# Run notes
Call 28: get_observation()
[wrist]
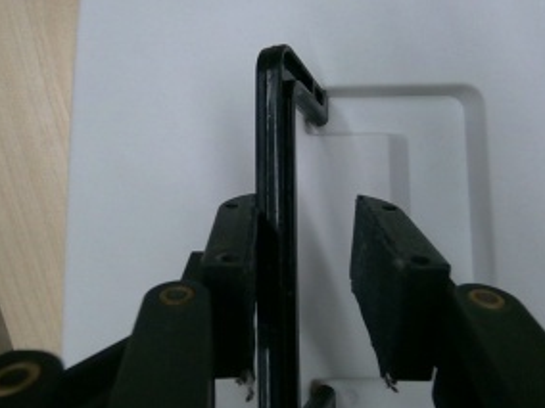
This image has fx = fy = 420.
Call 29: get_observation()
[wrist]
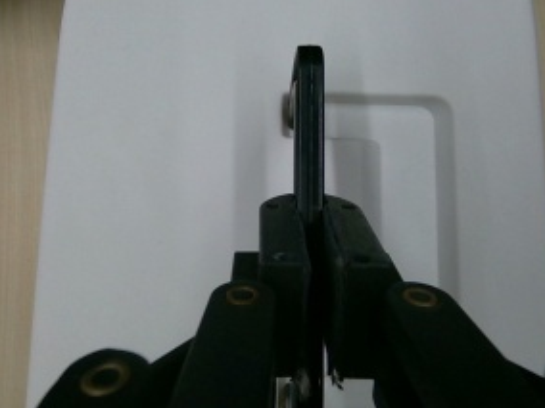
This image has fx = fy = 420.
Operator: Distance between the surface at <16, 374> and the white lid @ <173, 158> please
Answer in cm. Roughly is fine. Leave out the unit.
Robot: 27
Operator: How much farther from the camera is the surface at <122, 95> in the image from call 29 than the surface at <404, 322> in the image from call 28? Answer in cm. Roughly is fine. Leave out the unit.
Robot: 6
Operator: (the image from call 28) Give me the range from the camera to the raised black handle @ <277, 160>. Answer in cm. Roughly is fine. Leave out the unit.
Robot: 8
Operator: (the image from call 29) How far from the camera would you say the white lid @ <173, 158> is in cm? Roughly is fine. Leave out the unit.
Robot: 14
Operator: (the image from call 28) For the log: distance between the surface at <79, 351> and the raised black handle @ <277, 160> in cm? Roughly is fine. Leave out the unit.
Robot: 10
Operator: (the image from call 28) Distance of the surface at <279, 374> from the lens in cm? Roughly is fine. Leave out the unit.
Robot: 8
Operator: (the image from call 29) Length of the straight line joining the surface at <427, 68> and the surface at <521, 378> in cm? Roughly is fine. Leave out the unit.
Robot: 11
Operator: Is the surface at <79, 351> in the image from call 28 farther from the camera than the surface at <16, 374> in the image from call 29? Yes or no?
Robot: No.
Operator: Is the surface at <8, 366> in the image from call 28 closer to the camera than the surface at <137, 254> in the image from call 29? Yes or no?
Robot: Yes.
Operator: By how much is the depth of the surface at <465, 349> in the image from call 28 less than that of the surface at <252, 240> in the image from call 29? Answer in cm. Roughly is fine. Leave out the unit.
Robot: 7
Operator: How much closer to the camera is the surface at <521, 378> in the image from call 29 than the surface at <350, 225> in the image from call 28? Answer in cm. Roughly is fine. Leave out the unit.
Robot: 8
